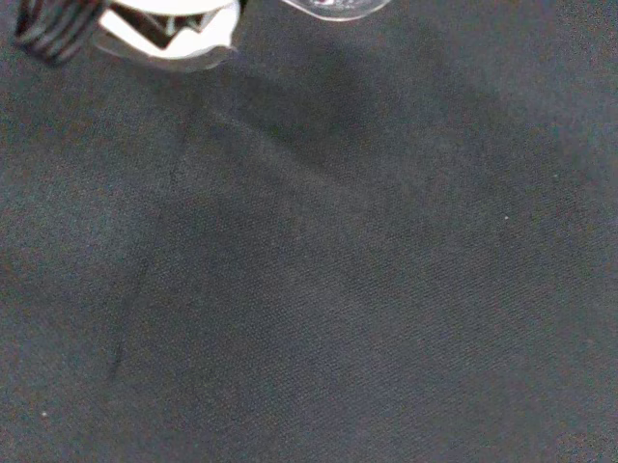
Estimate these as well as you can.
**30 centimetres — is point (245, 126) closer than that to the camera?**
Yes.

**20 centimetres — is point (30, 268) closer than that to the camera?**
Yes.

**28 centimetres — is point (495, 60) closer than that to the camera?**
Yes.

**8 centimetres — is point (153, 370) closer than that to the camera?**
No.

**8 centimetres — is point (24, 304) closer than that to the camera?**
No.

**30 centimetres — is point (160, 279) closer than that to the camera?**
Yes.

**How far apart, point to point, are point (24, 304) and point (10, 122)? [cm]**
4.6 centimetres.

